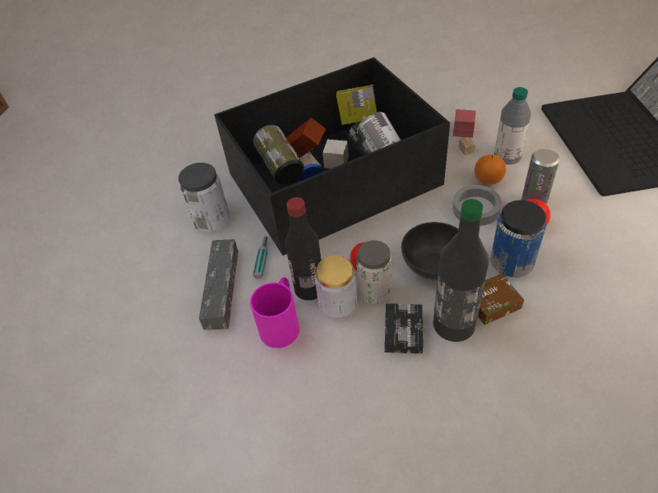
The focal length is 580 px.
Which one is closer to the lens, the jar at (204, 196) or the spot at pixel (152, 160), in this image? the jar at (204, 196)
Work out how much farther the spot at pixel (26, 61) lies from the camera than the mug at (275, 304) does. 0.733 m
What is the distance between the camera and the spot at pixel (232, 467)? 0.914 m
distance the spot at pixel (26, 61) and the jar at (204, 196) 1.046 m
What's the spatial distance between the bottle at (302, 251) and the mug at (275, 304)? 0.128 m
What's the camera's distance to the bottle at (302, 251)? 1.012 m
